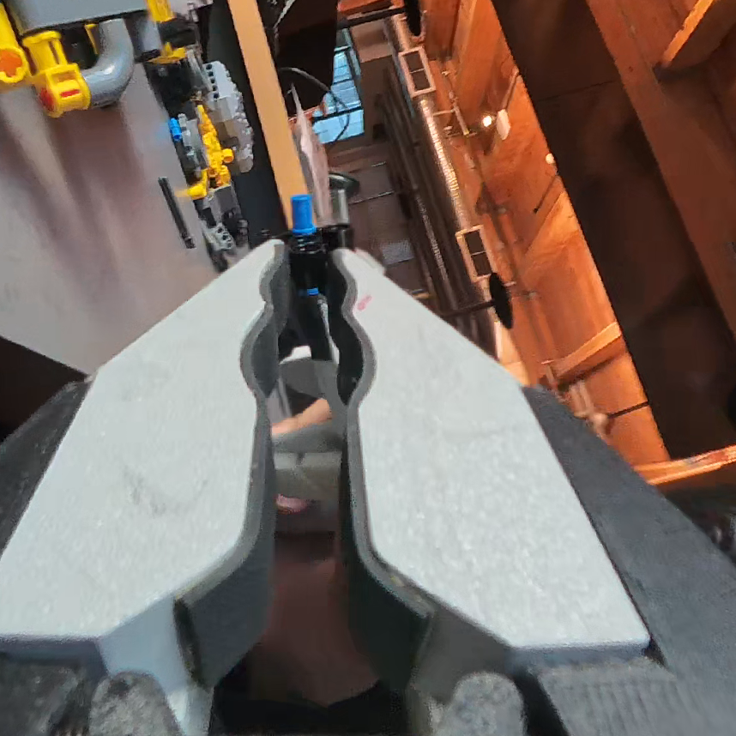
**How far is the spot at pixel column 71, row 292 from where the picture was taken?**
About 161 mm.

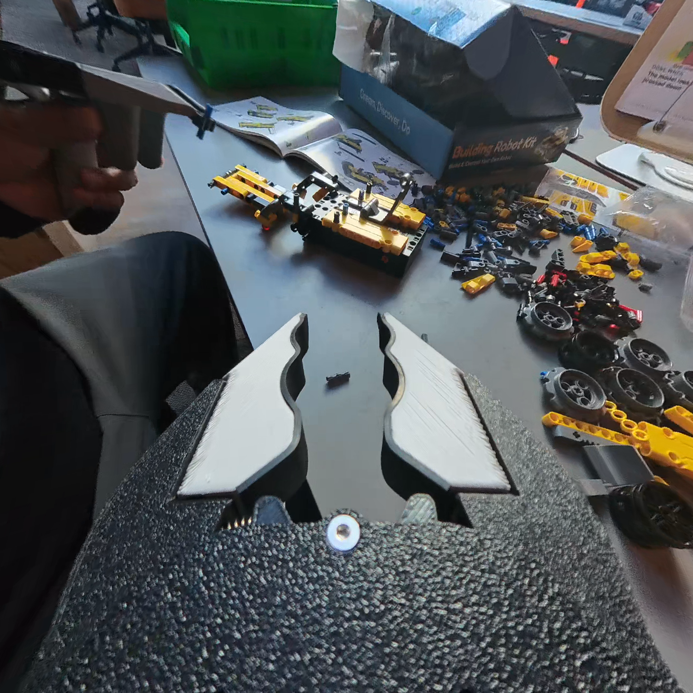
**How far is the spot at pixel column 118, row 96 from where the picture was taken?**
About 196 mm.

